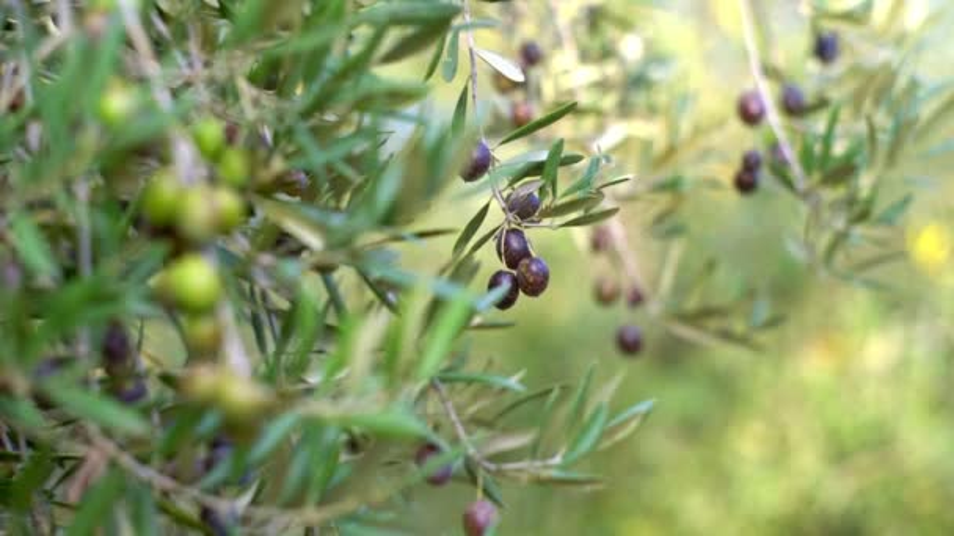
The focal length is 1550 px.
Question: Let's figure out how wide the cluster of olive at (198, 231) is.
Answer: About 2.6 centimeters.

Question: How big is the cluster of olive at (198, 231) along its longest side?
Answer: About 6.5 centimeters.

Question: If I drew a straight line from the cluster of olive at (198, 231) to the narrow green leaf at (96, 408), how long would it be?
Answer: About 5.9 centimeters.

